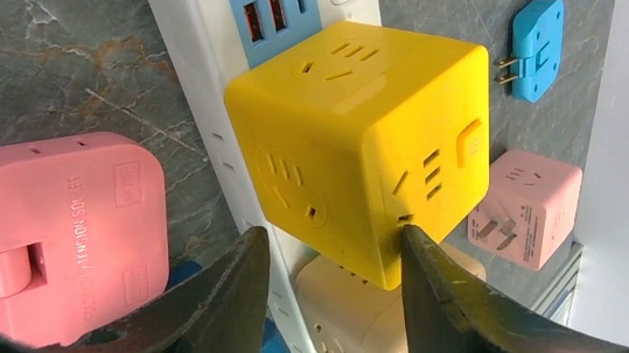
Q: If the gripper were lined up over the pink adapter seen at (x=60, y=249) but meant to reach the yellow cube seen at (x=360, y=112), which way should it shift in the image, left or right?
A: Right.
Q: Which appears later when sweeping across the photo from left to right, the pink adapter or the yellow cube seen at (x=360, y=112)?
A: The yellow cube.
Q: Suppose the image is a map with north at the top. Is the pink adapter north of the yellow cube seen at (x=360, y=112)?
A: No.
